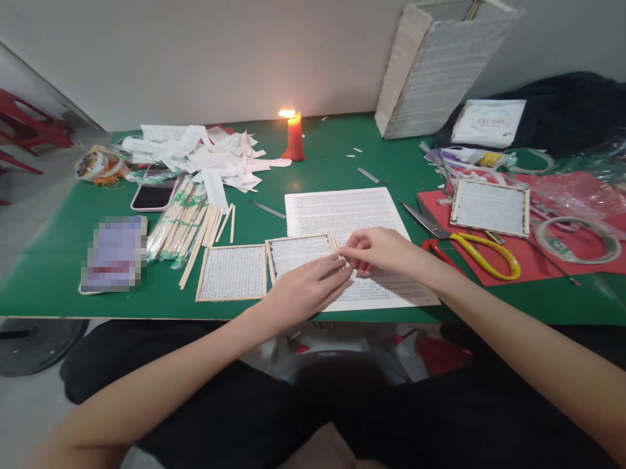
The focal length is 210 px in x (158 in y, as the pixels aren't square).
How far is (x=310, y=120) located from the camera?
19.93 inches

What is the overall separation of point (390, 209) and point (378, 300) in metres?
0.196

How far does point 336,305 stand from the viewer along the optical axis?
28.0 cm

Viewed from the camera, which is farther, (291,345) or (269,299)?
(291,345)

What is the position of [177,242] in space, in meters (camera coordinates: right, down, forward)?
(-0.223, 0.018, 0.320)

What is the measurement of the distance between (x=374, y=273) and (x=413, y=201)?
189 mm

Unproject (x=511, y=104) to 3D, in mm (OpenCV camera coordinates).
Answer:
(360, -317, 409)

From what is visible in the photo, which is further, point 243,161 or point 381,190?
point 243,161

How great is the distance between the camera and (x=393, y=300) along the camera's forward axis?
28.5 centimetres

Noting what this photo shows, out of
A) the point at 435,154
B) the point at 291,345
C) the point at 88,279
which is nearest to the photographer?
the point at 88,279

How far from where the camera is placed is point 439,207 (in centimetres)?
36.7

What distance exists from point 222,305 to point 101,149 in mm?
519

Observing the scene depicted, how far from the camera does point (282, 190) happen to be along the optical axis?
0.387 meters

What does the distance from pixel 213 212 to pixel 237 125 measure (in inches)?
13.26

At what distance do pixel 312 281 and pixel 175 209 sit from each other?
0.296m

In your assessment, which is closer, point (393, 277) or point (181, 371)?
point (181, 371)

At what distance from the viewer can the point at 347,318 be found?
28.5 centimetres

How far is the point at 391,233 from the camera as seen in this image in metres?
0.260

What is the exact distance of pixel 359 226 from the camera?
1.131 ft

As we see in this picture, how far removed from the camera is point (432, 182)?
401 millimetres

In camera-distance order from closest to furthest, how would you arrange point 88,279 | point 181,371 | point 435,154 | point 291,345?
1. point 181,371
2. point 88,279
3. point 435,154
4. point 291,345

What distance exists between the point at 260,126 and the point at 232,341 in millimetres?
579

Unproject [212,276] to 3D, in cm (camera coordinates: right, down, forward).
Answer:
(-15.2, 8.5, 29.8)
